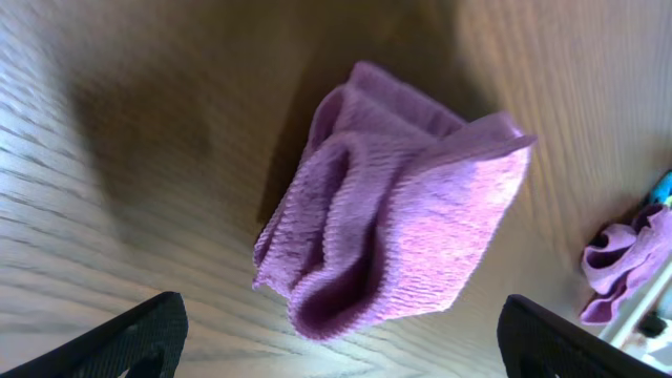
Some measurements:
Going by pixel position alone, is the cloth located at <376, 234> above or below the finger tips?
above
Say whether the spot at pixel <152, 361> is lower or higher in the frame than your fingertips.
lower
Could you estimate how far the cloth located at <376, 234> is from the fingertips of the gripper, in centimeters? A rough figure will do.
about 4cm
